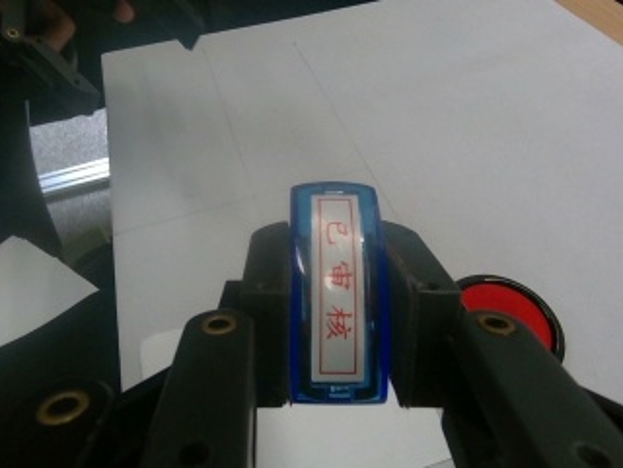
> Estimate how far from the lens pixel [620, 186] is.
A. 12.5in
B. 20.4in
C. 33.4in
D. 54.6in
A. 12.5in
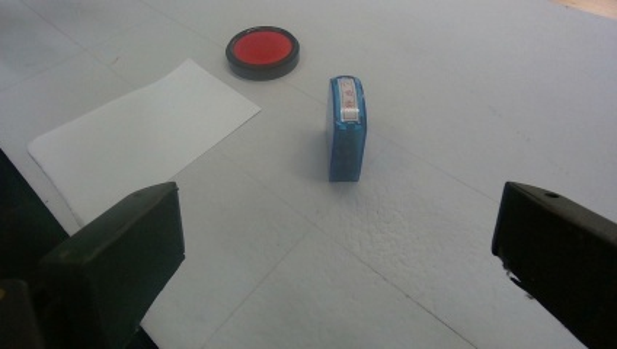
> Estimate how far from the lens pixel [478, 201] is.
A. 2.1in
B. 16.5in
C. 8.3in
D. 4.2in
C. 8.3in
